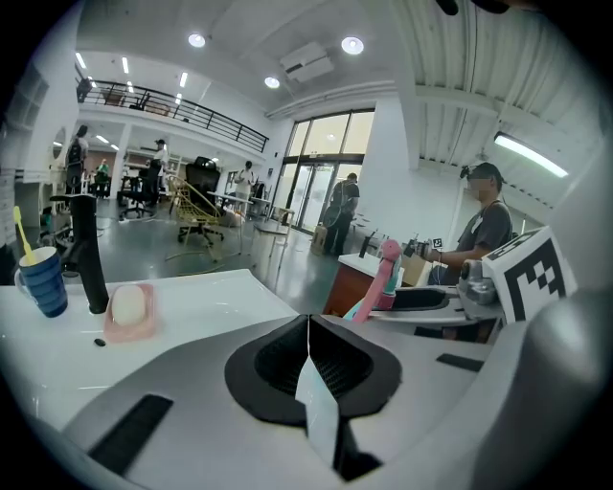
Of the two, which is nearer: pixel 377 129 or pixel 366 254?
pixel 366 254

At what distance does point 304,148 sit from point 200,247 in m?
4.903

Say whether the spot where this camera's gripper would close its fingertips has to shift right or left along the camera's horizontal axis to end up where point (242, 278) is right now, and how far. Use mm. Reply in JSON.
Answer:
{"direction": "left", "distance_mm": 178}

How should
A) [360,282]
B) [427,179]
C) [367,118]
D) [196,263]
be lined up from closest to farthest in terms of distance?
[360,282], [196,263], [427,179], [367,118]

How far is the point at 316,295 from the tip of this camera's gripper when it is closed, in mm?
1262

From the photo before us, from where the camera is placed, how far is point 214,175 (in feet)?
5.780

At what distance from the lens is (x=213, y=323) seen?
0.195 m

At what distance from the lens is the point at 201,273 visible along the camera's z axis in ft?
3.483

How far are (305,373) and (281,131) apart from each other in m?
7.053

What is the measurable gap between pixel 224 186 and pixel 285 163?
2843 millimetres

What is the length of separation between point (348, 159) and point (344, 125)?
54.36 inches

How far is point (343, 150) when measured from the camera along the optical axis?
3820mm

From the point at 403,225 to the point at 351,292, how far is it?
2.623m

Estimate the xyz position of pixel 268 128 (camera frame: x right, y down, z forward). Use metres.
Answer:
(-1.716, -5.112, 5.244)

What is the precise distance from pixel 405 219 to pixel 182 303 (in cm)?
343.5

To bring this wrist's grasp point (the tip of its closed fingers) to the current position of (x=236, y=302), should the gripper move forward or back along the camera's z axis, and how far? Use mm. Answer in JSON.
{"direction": "forward", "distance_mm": 153}

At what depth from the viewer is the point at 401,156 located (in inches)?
104.21

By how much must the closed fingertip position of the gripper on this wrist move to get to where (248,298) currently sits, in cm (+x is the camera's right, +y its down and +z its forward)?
(-13.6, 6.3, 18.1)

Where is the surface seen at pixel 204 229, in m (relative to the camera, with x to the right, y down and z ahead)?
(-1.456, -0.218, 1.784)

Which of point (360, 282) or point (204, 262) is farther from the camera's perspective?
point (204, 262)

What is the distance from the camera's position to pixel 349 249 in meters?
3.255

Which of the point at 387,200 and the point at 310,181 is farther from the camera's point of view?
the point at 310,181

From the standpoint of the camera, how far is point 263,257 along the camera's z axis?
71.70 inches

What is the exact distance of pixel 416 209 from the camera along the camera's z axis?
100.82 inches

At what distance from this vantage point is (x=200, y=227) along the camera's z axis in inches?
66.64

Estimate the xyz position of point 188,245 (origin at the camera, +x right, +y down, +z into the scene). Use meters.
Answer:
(-1.420, 0.011, 1.434)

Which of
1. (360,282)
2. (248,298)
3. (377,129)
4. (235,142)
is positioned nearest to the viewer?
(248,298)
